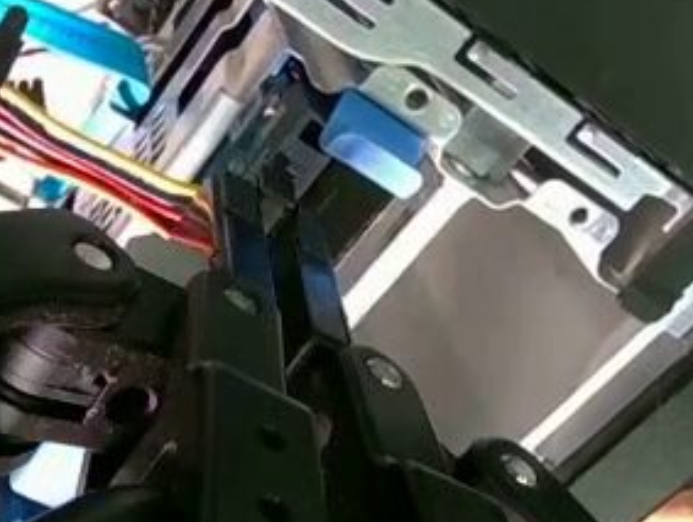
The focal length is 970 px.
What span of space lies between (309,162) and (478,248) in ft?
0.366

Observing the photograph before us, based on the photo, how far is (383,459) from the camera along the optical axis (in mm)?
109

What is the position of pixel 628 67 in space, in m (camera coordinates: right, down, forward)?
(0.038, -0.026, 0.143)

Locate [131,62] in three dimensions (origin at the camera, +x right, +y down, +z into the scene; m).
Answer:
(-0.044, -0.041, 0.196)

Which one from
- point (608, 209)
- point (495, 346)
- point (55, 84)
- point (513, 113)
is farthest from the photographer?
point (55, 84)

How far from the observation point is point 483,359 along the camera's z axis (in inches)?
9.39

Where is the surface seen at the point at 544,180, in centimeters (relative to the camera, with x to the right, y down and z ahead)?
(3.2, -1.3, 16.7)

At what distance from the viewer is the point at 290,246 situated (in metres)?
0.152

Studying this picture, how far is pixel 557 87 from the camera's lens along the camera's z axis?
146 millimetres

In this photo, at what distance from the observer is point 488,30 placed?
0.448 ft

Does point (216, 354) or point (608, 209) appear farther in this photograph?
point (608, 209)

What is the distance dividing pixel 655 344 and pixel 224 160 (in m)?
0.080

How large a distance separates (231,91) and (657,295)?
7.8 centimetres

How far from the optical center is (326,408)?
123 millimetres

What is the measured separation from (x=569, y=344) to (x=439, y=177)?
56 millimetres

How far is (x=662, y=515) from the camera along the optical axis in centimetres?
42.4

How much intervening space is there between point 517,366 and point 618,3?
10.1 cm

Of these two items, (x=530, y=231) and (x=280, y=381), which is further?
(x=530, y=231)

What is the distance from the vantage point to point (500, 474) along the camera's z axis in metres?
0.119

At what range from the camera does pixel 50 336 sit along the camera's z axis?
0.340 feet

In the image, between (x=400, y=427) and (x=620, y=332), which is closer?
(x=400, y=427)

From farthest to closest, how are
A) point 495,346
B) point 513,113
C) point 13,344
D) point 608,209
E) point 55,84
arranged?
point 55,84
point 495,346
point 608,209
point 513,113
point 13,344

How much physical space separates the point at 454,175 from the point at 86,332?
7.9 centimetres
